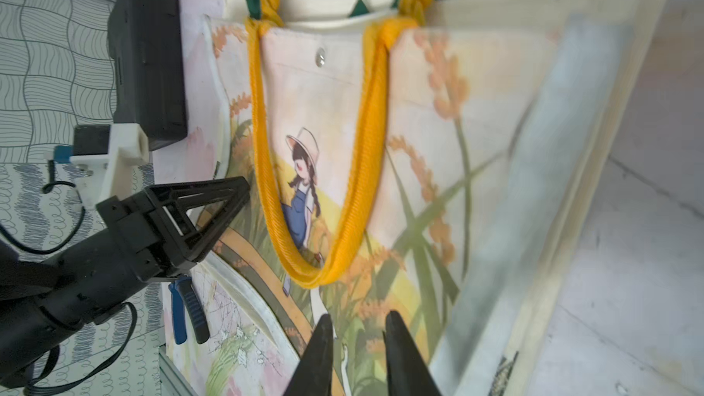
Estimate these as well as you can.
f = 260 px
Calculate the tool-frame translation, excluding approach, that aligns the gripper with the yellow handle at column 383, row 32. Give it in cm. right by 1.2 centimetres; up by 9.0 centimetres
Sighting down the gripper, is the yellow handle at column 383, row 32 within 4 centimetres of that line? no
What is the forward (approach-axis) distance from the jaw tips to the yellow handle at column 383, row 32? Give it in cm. ~7.3 centimetres
